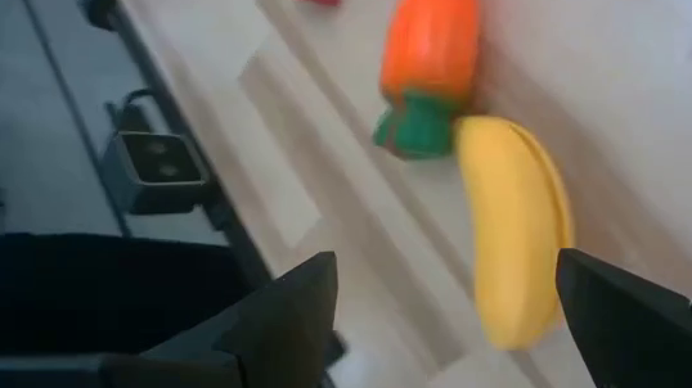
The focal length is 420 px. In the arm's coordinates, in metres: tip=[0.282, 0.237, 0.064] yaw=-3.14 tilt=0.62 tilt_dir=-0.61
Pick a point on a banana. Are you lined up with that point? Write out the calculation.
Banana: at (512, 228)
Spot straight below the gripper: (503, 244)
Gap right in the picture ≈ 0.003 m
Gap up in the picture ≈ 0.006 m
Picture right, in the arm's axes = (cos(yaw), sin(yaw)) = (cos(-3.14), sin(-3.14)) = (-1.000, -0.002)
Picture up, in the arm's axes = (-sin(yaw), cos(yaw)) = (0.002, -1.000)
Move = gap right × picture right + gap up × picture up = 0.003 × (-1.000, -0.002) + 0.006 × (0.002, -1.000) = (-0.003, -0.006) m
Target = tip + move = (0.282, 0.237) + (-0.003, -0.006) = (0.279, 0.231) m
Distance to move = √((-0.003)² + (-0.006)²) = 0.007 m
Lined up (within 0.02 m)? 0.007 < 0.02, so yes
